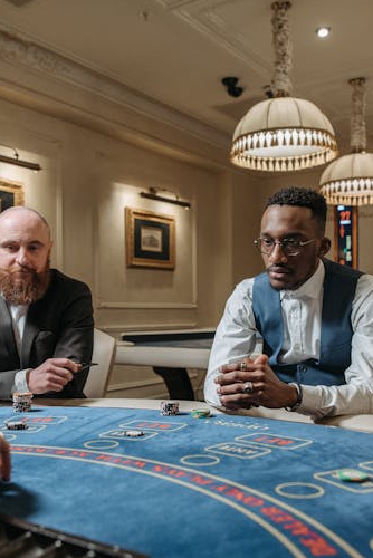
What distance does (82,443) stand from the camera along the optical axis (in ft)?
4.42

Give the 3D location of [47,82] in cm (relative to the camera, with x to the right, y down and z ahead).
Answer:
(-115, -162, 515)

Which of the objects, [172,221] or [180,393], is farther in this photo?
[172,221]

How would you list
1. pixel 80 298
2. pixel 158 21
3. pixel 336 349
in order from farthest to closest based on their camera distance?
pixel 158 21, pixel 80 298, pixel 336 349

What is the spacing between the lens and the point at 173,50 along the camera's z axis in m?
5.07

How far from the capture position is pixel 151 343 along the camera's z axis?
457 cm

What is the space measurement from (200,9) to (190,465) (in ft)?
12.8

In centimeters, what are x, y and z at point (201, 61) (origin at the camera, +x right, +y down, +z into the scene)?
(12, -182, 530)

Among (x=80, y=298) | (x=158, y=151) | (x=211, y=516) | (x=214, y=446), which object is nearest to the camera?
(x=211, y=516)

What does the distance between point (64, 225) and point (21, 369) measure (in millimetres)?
3483

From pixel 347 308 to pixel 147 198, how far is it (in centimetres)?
467

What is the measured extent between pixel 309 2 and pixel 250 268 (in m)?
4.18

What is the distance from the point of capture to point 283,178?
826 cm

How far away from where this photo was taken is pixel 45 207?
5.42 metres

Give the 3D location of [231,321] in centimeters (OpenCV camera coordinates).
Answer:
(17, 16, 230)

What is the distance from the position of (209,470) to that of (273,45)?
4.19 metres

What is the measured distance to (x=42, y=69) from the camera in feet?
16.6

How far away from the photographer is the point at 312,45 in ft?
16.3

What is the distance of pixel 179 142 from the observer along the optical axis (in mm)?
6696

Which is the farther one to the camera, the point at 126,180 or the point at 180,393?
the point at 126,180

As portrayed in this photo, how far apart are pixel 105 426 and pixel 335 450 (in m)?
0.59

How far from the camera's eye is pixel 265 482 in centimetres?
103

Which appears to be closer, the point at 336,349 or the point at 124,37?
the point at 336,349
